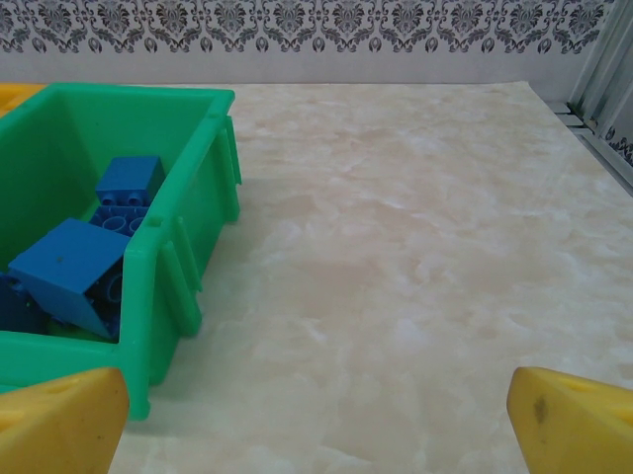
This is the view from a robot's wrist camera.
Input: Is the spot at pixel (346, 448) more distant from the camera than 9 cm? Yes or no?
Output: Yes
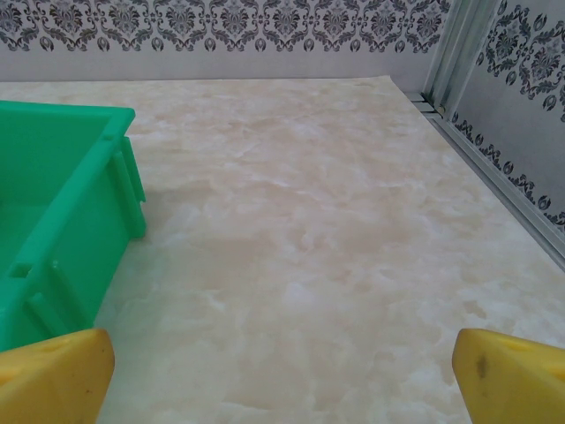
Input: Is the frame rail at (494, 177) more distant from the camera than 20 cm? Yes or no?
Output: Yes
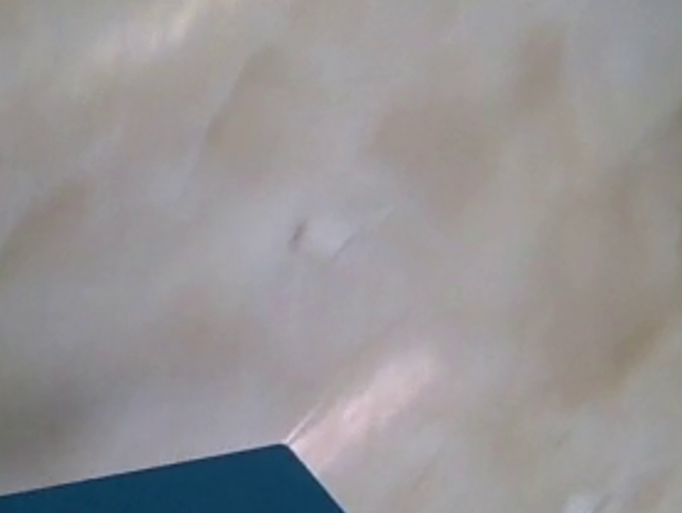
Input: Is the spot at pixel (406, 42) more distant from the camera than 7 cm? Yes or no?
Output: Yes
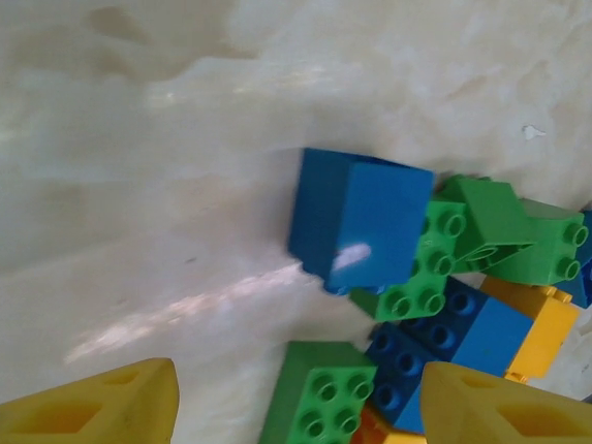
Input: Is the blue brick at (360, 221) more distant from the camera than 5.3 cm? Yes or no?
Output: Yes
